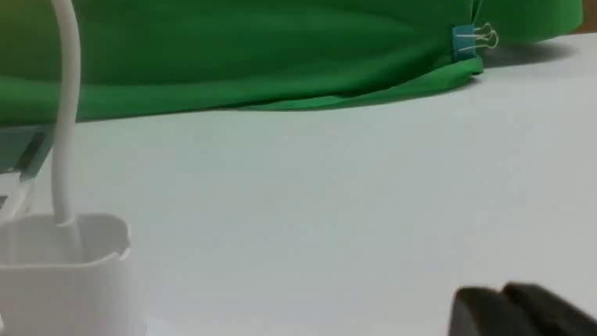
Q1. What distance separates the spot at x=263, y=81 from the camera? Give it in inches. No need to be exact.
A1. 27 inches

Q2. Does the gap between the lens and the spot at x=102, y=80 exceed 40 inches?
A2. no

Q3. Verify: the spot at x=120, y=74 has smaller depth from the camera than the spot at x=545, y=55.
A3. yes

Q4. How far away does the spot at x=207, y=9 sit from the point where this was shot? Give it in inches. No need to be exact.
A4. 25 inches

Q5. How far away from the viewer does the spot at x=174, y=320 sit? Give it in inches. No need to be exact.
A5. 16 inches

